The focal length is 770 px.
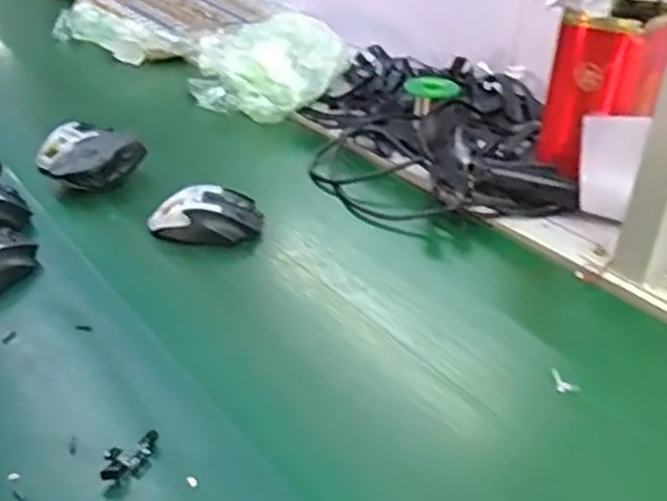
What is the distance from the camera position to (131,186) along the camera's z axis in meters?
0.897

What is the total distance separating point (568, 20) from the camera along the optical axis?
854mm

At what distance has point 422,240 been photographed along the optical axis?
0.874 m

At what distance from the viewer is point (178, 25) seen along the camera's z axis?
4.391ft

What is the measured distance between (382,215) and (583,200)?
0.211 meters

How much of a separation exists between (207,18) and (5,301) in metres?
0.880

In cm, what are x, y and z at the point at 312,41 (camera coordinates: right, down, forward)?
(-3.3, -30.6, 114.9)

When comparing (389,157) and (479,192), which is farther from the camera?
(389,157)

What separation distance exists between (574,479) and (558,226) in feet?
0.923

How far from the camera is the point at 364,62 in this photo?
1.272m

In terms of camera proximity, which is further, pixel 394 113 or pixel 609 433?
pixel 394 113

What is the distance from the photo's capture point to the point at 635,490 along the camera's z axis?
0.852 meters

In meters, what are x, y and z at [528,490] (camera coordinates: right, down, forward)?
(0.221, 0.274, 0.895)

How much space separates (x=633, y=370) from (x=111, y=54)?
3.068ft

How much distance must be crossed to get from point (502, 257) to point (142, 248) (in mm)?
391

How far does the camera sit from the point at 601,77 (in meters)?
0.845

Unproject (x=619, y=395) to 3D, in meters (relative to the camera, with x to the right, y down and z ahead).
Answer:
(0.305, 0.156, 0.853)

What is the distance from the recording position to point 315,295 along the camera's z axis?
2.371ft

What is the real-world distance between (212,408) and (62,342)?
0.149 meters

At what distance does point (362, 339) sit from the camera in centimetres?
68.9

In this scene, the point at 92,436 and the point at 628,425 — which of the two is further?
the point at 628,425

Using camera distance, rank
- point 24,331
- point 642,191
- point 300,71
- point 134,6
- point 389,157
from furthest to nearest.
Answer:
1. point 134,6
2. point 300,71
3. point 389,157
4. point 642,191
5. point 24,331

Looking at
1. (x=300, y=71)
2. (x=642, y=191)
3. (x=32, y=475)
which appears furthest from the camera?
(x=300, y=71)
